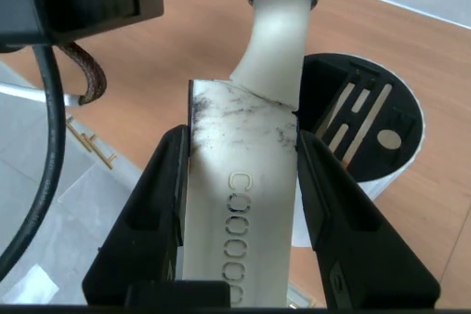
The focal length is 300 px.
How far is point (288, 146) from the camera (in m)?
0.13
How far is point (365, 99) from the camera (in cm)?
27.9
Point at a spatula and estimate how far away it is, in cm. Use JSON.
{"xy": [244, 193], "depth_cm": 12.3}
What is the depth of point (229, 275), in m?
0.12
